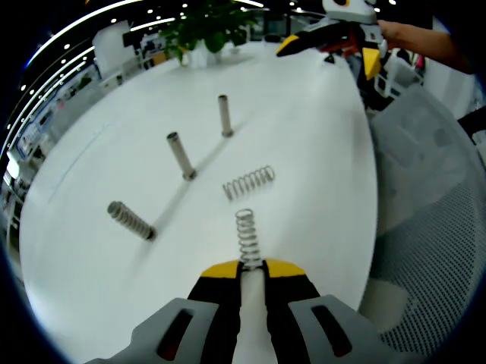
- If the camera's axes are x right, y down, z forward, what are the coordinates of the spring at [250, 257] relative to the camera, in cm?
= (0.2, 5.7, 12.1)
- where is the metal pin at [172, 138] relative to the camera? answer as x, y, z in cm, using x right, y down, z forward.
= (-6.5, -4.1, 12.5)
